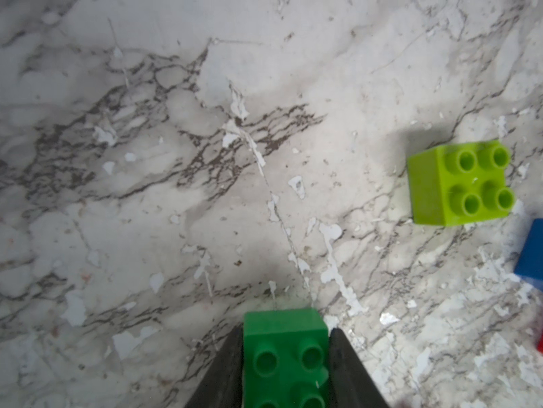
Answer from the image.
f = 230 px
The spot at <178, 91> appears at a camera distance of 10 cm.
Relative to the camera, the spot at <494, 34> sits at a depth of 12 cm.
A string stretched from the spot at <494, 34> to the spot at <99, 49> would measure 19 cm.
